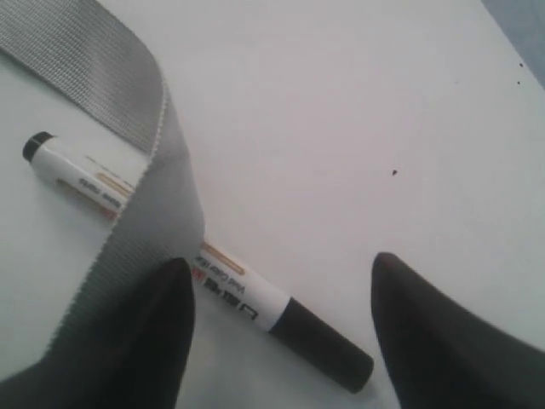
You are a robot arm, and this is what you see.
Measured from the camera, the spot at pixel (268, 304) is 0.14 m away.
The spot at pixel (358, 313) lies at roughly 0.15 m from the camera.
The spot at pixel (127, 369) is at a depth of 0.07 m.
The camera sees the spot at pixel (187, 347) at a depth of 0.11 m.
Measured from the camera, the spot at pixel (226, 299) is 0.14 m away.
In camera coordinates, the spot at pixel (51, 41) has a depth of 0.16 m.
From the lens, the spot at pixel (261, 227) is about 0.16 m away.
